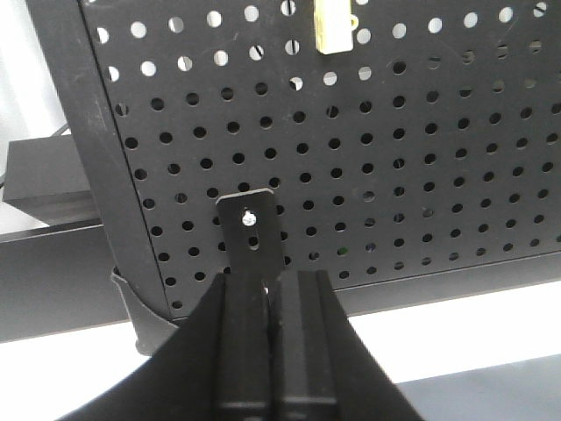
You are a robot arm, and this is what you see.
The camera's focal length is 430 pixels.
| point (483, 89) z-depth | 20.3 centimetres |
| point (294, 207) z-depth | 22.1 centimetres |
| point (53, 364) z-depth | 26.1 centimetres |
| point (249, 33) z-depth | 18.4 centimetres |
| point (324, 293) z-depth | 9.9 centimetres |
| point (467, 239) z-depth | 23.9 centimetres |
